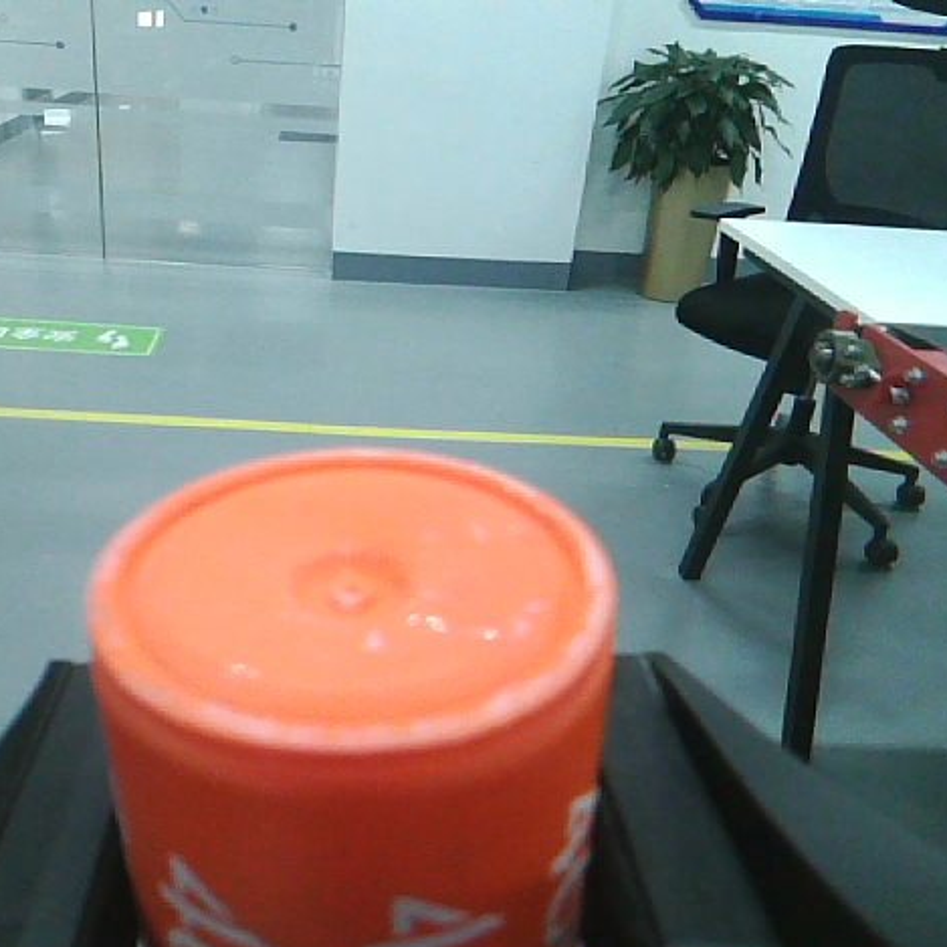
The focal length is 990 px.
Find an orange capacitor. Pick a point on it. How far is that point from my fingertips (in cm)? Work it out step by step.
Where the fingertips would meet: at (347, 698), depth ≈ 12.0 cm
Orange capacitor: at (350, 628), depth ≈ 7.6 cm
Forward = object depth − fingertip depth = 7.6 − 12.0 = -4.4 cm
Right of the fingertips ≈ 0.0 cm
Down from the fingertips ≈ -1.6 cm
Distance = √(forward² + right² + down²) = √((-4.4)² + 0.0² + (-1.6)²) = 4.7 cm
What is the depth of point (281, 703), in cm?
6.7
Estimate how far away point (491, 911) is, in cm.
7.2
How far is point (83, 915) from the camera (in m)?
0.07
